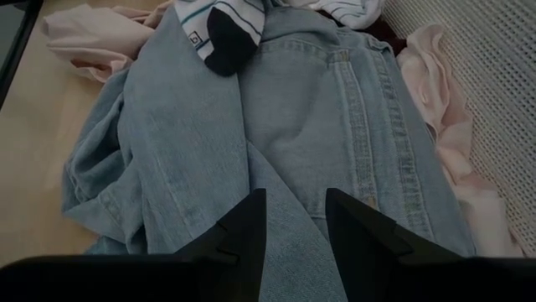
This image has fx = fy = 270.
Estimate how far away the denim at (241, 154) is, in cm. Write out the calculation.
Physical span ≈ 27.9 cm
Endpoints: (69, 157), (434, 151)
Span in the image = sqrt((434 - 69)^2 + (157 - 151)^2) = 365 px
Distance from the camera = focal length * physical span / span in the image = 270 * 27.9 / 365 = 20.6 cm
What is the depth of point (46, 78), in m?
0.34
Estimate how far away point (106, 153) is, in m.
0.23
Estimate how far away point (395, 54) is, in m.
0.25
